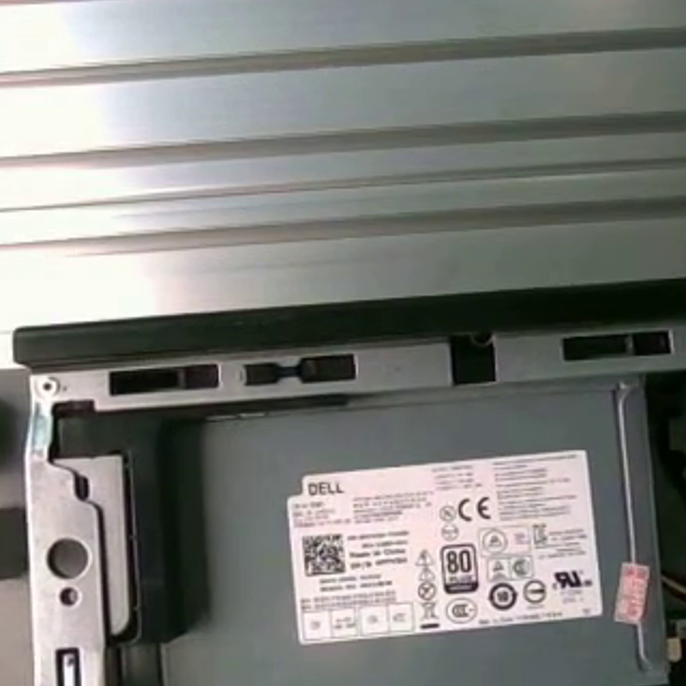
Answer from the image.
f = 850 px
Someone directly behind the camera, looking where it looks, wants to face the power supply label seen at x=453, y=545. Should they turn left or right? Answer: Right.
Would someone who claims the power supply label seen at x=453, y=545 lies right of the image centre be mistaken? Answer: No.
